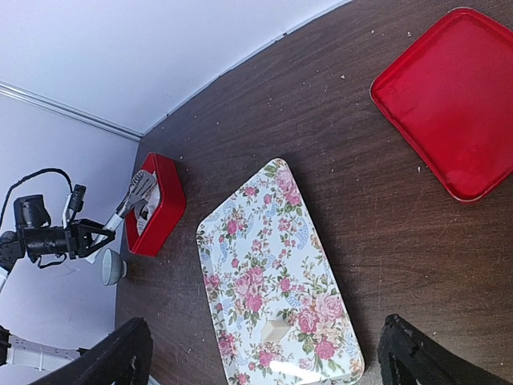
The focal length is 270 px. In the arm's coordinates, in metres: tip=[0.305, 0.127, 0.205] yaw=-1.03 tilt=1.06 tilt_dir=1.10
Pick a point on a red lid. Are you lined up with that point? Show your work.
Red lid: pixel (446, 92)
Going straight down, the gripper lands at: (403, 305)
Gap right in the image ≈ 0.099 m
Gap up in the image ≈ 0.202 m
Image right, in the arm's axes = (cos(yaw), sin(yaw)) = (cos(-1.03), sin(-1.03)) = (0.515, -0.857)
Image up, in the arm's axes = (-sin(yaw), cos(yaw)) = (0.857, 0.515)
Move = gap right · image right + gap up · image up = 0.099 · (0.515, -0.857) + 0.202 · (0.857, 0.515) = (0.224, 0.019) m
Target = tip + move = (0.305, 0.127) + (0.224, 0.019) = (0.529, 0.146) m
Length of the move = √(0.224² + 0.019²) = 0.225 m
Lined up (within 0.02 m)? 0.225 ≥ 0.02, so no
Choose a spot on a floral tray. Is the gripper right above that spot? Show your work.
Floral tray: pixel (268, 270)
Going straight down, the gripper lands at: (403, 305)
Gap right in the image ≈ -0.169 m
Gap up in the image ≈ 0.057 m
Image right, in the arm's axes = (cos(yaw), sin(yaw)) = (cos(-1.03), sin(-1.03)) = (0.515, -0.857)
Image up, in the arm's axes = (-sin(yaw), cos(yaw)) = (0.857, 0.515)
Move = gap right · image right + gap up · image up = -0.169 · (0.515, -0.857) + 0.057 · (0.857, 0.515) = (-0.038, 0.174) m
Target = tip + move = (0.305, 0.127) + (-0.038, 0.174) = (0.267, 0.301) m
Length of the move = √((-0.038)² + 0.174²) = 0.178 m
Lined up (within 0.02 m)? 0.178 ≥ 0.02, so no
